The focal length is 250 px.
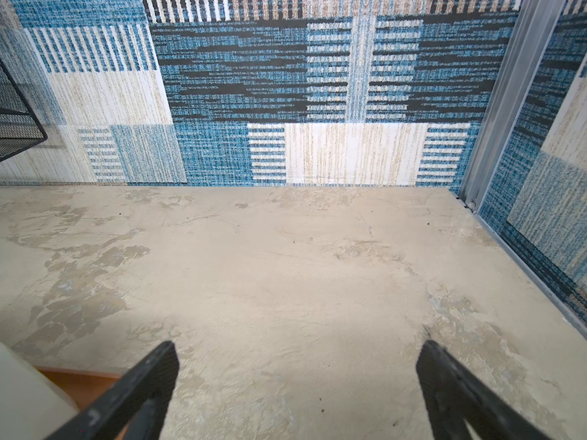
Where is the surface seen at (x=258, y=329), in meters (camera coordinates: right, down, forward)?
(-0.034, 0.099, 0.241)

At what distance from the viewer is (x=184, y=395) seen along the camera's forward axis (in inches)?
7.76

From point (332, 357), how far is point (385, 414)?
53 millimetres

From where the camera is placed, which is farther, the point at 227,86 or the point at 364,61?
the point at 227,86

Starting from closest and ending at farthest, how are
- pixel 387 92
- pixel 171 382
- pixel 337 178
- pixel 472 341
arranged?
1. pixel 171 382
2. pixel 472 341
3. pixel 387 92
4. pixel 337 178

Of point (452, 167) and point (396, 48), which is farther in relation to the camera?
point (452, 167)

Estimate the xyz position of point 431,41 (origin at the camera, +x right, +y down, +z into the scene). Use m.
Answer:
(0.211, -0.255, 0.369)

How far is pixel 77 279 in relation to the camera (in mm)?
299

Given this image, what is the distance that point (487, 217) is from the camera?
0.44 meters

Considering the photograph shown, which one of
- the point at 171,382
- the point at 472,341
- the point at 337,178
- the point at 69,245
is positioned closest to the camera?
the point at 171,382

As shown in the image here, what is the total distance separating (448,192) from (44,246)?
0.64 meters

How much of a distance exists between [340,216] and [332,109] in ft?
0.60

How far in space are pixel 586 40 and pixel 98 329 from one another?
0.61 metres

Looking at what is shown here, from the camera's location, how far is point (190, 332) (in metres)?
0.24

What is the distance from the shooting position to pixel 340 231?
0.36 meters

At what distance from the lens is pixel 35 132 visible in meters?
0.46

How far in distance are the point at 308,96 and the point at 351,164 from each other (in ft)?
0.46

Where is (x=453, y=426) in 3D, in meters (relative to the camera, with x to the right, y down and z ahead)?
(0.049, 0.059, 0.075)

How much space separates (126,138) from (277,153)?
29.9 centimetres

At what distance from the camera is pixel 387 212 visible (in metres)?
0.39

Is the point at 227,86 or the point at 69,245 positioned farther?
the point at 227,86

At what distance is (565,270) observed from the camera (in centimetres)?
30.1

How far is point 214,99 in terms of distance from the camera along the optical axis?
442 millimetres
